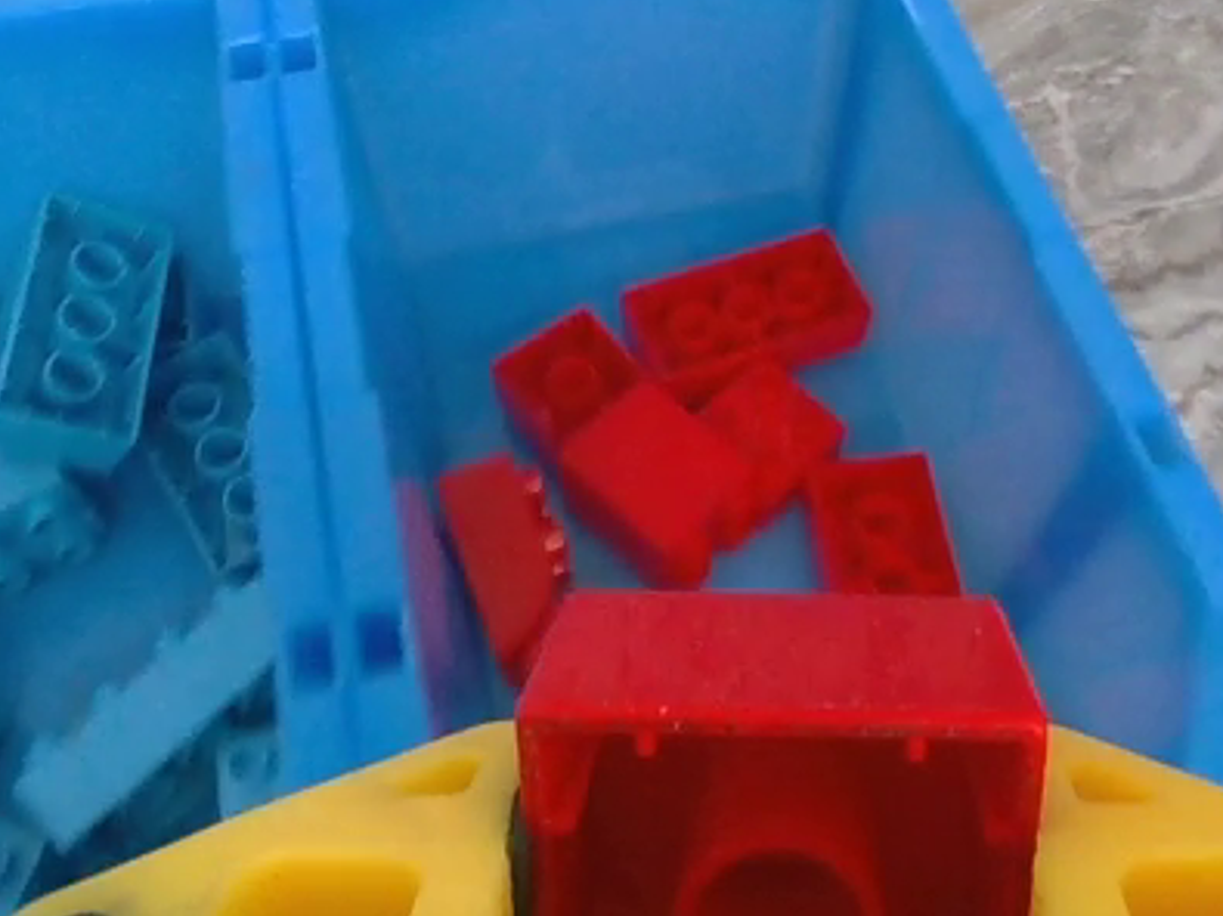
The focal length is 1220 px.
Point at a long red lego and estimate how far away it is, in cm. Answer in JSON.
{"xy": [781, 790], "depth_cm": 7.4}
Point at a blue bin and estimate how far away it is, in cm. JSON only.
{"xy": [546, 109], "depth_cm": 33.0}
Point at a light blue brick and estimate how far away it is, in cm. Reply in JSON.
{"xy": [78, 326], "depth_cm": 30.0}
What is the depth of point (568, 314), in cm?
33.0
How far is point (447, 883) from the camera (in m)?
0.07
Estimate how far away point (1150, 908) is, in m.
0.07
